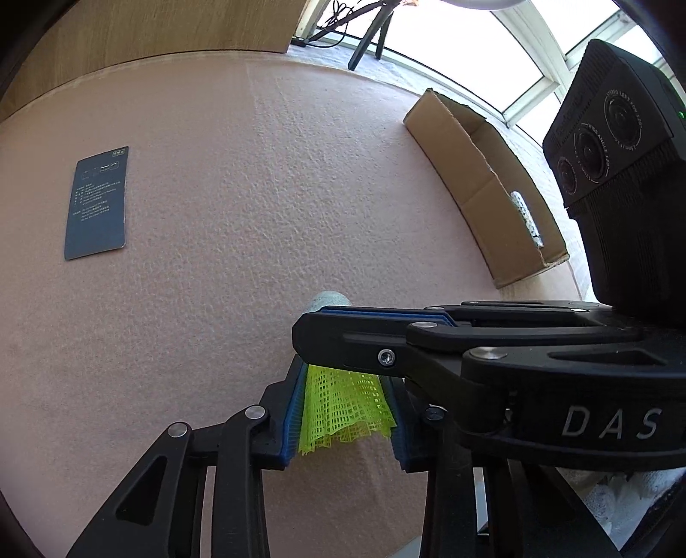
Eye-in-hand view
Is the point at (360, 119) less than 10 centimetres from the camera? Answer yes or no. no
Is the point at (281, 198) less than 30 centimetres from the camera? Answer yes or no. yes
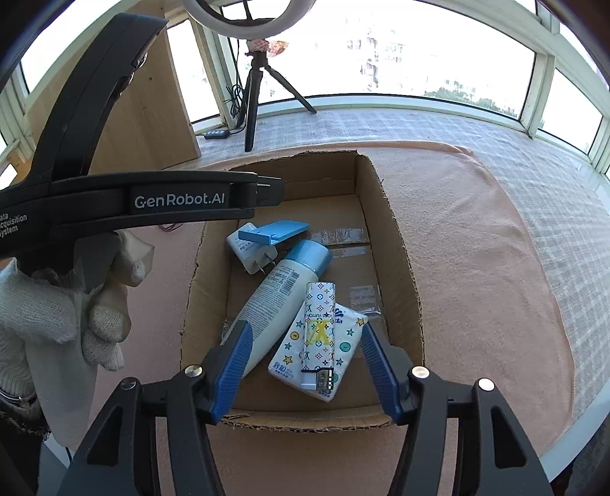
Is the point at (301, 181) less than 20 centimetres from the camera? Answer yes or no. no
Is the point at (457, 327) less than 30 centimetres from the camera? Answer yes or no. yes
